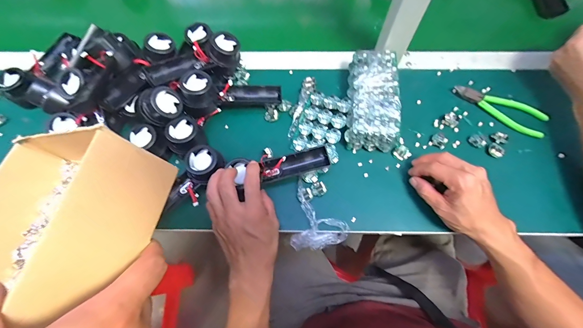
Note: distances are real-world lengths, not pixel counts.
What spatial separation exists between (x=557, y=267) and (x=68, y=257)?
745 mm

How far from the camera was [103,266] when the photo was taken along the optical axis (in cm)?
19.1

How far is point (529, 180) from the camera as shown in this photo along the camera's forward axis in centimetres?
43.3

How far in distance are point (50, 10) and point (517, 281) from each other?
2.109 metres

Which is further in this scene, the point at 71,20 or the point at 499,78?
the point at 71,20

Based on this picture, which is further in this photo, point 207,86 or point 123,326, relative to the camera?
point 207,86

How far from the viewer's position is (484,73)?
0.496 meters

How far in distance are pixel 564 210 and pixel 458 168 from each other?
0.205 m

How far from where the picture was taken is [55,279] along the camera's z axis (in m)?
0.167

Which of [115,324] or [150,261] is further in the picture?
[150,261]

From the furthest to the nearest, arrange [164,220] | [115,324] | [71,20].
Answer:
1. [71,20]
2. [164,220]
3. [115,324]

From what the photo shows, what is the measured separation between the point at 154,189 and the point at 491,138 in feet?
1.634

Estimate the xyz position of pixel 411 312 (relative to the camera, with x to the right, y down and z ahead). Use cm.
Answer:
(20.0, 24.6, 45.8)

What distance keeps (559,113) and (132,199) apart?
2.019 feet

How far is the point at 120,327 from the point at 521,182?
542mm

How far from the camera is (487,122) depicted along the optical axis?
18.36 inches

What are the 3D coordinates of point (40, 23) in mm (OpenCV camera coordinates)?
(-1353, -762, 1486)

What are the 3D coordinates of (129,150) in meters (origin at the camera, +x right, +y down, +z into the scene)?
(-0.126, -0.011, 0.214)

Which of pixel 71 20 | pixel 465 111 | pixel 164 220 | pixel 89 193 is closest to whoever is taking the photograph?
pixel 89 193

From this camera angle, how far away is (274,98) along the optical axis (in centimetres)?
46.0

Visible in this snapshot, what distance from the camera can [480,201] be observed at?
35.4 cm

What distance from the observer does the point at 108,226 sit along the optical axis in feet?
0.659

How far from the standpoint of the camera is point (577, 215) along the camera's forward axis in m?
0.409
